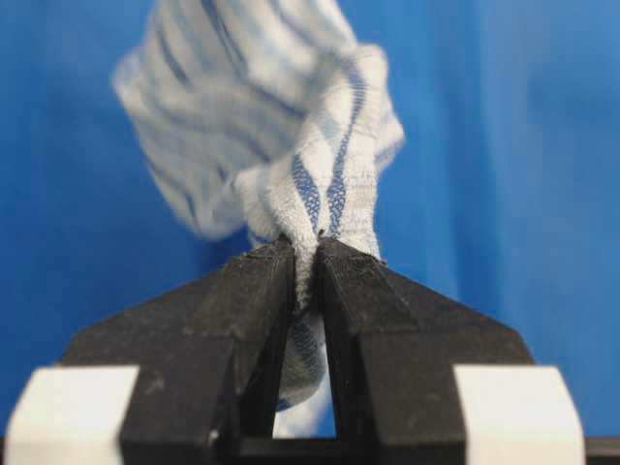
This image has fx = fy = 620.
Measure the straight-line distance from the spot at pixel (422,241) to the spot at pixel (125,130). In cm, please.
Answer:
The distance is about 19.8 cm.
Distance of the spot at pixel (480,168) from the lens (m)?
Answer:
Close to 0.381 m.
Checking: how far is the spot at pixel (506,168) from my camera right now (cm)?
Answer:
38.0 cm.
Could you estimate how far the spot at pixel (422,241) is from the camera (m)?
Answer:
The camera is 0.365 m from the spot at pixel (422,241).
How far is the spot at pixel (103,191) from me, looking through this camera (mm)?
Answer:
The spot at pixel (103,191) sits about 378 mm away.
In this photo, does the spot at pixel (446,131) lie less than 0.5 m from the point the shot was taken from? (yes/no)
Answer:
yes
